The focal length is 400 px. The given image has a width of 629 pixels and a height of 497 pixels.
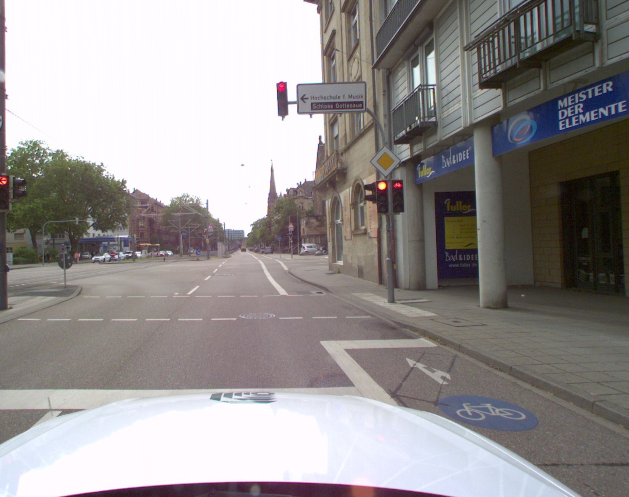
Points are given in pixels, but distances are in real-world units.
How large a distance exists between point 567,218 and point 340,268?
9259mm

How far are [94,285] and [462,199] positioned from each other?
13.9m

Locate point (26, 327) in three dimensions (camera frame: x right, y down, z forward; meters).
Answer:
(-5.41, 1.48, 6.54)

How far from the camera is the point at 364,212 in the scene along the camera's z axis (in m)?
15.8

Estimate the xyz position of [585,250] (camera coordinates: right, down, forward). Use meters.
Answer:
(7.34, 0.04, 12.82)

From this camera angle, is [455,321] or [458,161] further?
[458,161]

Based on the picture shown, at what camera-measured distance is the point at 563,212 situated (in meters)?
12.7

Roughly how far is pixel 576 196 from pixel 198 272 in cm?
1784

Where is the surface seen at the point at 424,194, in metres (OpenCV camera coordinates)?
(3.22, -1.66, 13.13)

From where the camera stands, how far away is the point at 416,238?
12879 mm

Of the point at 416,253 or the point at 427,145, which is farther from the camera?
the point at 416,253

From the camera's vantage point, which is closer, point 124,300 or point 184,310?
point 184,310

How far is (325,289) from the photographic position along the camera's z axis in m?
13.9

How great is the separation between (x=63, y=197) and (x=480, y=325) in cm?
8051

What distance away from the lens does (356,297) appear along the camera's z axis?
11.7 meters

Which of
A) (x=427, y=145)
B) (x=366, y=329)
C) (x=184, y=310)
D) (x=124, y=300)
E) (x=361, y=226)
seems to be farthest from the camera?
(x=361, y=226)

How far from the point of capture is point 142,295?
11.7 metres

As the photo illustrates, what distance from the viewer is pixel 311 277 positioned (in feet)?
62.1

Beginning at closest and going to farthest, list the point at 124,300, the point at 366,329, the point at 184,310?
the point at 366,329
the point at 184,310
the point at 124,300

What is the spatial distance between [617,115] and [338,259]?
15422 millimetres

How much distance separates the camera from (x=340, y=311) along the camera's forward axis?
902 cm

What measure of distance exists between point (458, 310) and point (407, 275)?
4185 millimetres

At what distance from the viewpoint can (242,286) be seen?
1480cm
